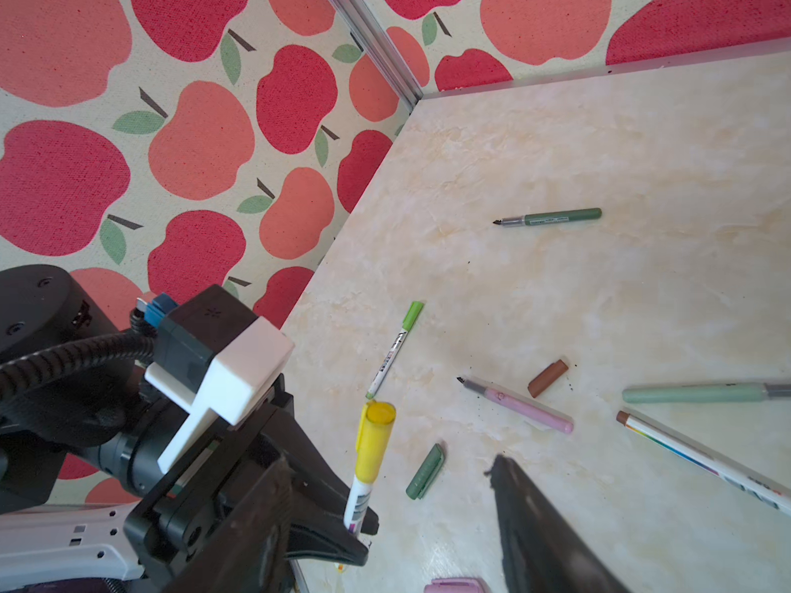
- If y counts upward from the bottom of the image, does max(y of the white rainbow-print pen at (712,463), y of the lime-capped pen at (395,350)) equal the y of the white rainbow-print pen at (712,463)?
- No
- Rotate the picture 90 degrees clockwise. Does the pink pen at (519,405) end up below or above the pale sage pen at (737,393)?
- Above
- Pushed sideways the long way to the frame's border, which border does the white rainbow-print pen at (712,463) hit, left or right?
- Left
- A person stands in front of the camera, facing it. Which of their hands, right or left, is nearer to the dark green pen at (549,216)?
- Left
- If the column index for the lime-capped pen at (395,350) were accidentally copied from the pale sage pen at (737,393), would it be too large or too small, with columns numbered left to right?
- Too large
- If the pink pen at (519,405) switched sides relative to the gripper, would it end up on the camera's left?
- Yes
